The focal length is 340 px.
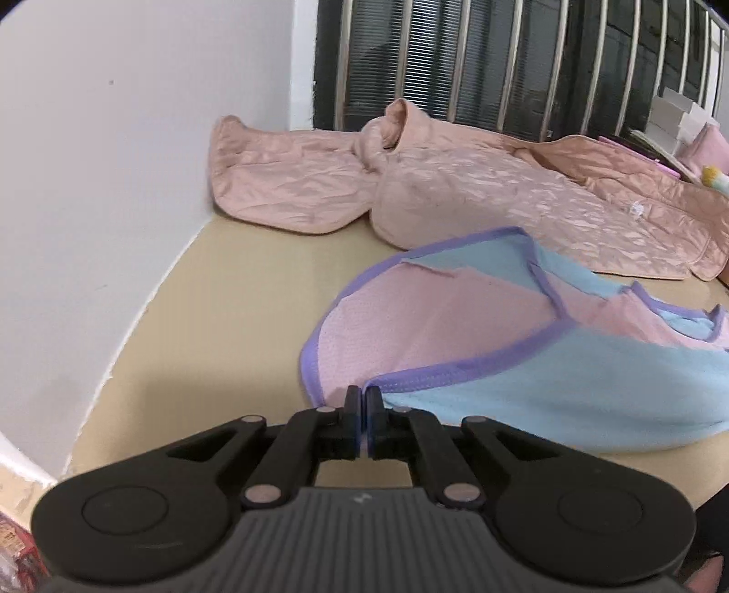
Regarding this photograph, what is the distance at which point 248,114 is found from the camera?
1.414ft

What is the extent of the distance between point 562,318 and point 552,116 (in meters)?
0.798

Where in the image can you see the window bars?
(511, 62)

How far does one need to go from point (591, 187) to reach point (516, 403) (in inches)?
26.26

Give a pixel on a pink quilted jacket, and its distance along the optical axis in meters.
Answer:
[455, 196], 0.410 meters

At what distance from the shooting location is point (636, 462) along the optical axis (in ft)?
0.458

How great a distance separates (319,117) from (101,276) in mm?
764

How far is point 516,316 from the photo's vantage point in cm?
22.9

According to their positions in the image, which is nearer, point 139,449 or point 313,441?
point 313,441

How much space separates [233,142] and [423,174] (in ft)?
0.898

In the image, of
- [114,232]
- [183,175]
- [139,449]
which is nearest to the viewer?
[139,449]

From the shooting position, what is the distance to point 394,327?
0.207m

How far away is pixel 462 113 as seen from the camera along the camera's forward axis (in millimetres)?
725

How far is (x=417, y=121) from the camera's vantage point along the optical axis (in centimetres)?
63.8

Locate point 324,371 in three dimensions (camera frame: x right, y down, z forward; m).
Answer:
(-0.021, 0.032, 0.178)

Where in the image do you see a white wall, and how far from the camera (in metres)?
[91, 182], 0.144 metres

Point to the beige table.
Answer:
(219, 319)

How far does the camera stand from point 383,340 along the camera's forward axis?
0.198 meters

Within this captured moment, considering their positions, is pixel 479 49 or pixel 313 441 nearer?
pixel 313 441

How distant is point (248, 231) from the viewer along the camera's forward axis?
0.318 m

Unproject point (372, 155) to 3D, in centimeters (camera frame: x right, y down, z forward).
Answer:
(1.2, -22.1, 45.0)
